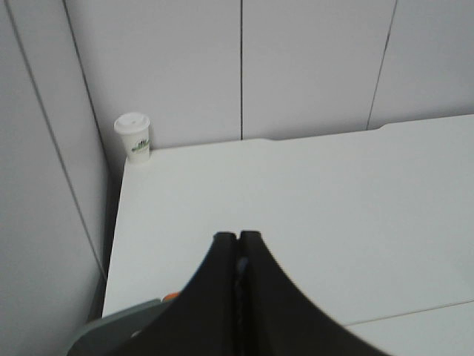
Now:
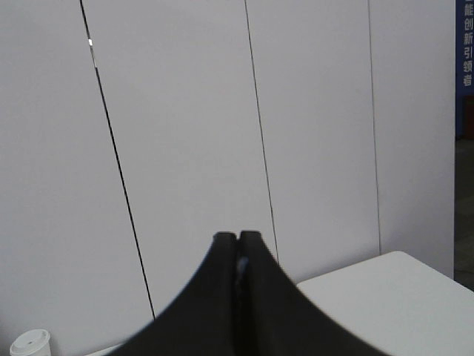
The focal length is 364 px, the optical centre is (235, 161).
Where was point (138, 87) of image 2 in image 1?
out of view
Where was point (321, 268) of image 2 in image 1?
[412, 114]
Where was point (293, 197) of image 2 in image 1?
[414, 27]
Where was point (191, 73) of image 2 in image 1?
out of view
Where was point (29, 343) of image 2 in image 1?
[133, 122]
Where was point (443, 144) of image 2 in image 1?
out of view
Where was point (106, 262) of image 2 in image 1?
[206, 60]
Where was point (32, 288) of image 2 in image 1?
[135, 72]
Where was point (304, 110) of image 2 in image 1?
out of view
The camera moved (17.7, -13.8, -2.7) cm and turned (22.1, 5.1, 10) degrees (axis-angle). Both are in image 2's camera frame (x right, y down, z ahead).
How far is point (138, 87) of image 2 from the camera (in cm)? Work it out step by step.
In image 1: out of view, so can't triangulate
Depth: about 93.4 cm
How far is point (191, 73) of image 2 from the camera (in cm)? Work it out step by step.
In image 1: out of view, so can't triangulate
Depth: about 96.9 cm
